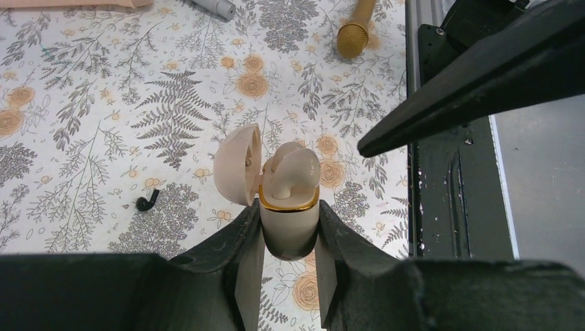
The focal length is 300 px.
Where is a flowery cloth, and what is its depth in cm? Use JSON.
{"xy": [132, 84], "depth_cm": 41.1}
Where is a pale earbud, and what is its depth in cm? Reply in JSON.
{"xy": [297, 172], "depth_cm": 10.4}
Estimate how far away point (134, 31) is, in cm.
45.0
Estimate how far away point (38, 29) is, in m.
0.431
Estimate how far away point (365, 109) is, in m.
0.440
